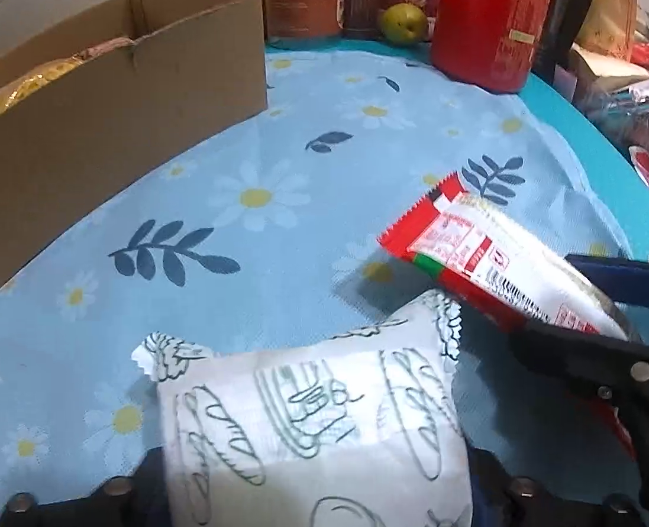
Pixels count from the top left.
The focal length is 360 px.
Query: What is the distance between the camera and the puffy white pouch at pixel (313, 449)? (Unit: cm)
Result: 6.4
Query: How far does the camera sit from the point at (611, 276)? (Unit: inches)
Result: 4.4
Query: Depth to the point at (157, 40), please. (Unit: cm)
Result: 14.1
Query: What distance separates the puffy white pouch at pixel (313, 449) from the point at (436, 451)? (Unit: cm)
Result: 2.7
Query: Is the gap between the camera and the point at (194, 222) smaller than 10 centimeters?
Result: nope
